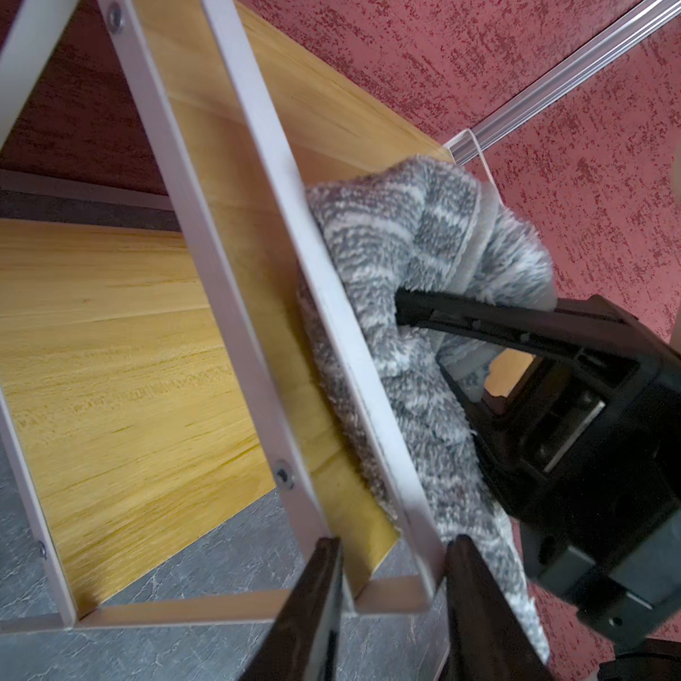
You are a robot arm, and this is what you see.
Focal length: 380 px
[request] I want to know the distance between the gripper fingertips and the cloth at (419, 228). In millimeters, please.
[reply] 82 mm
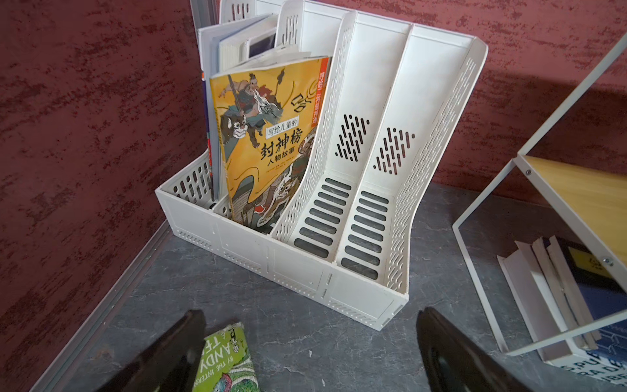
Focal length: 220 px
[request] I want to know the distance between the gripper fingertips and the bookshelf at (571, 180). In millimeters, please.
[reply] 396 mm
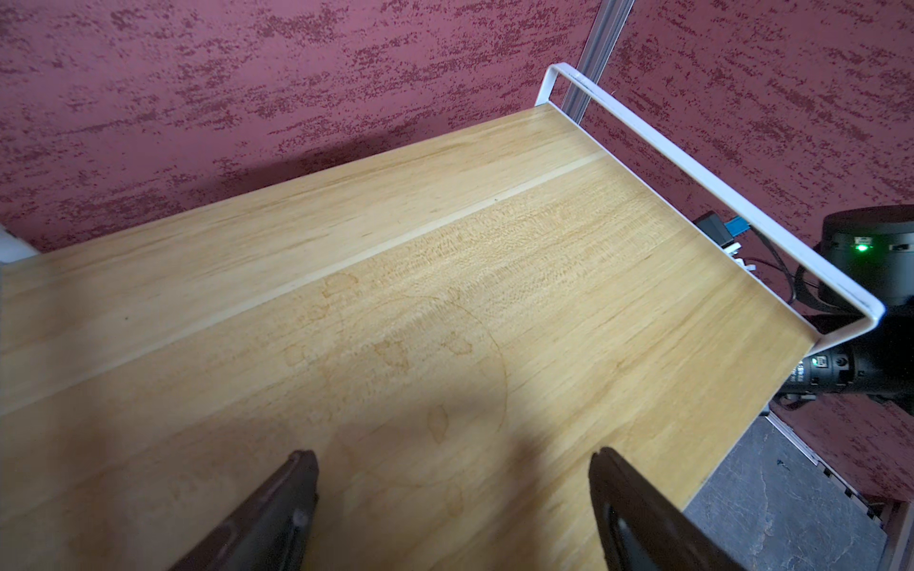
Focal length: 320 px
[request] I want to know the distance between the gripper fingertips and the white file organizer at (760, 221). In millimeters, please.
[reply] 181 mm
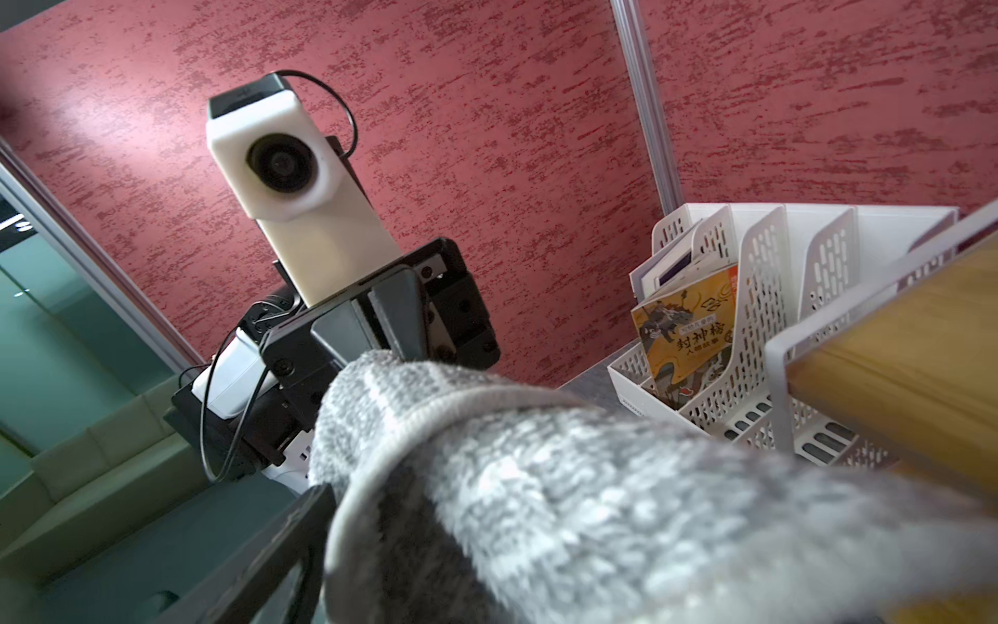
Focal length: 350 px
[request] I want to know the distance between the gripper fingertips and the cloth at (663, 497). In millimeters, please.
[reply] 64 mm
